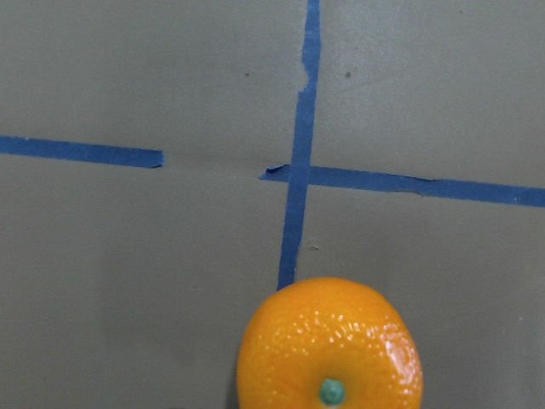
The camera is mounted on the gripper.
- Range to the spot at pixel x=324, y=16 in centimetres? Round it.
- 22cm
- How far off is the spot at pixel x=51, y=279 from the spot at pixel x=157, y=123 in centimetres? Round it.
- 10cm
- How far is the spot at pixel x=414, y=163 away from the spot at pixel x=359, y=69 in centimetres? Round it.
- 6cm
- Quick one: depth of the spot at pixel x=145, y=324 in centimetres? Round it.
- 20cm
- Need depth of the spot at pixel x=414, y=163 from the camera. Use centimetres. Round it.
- 21cm
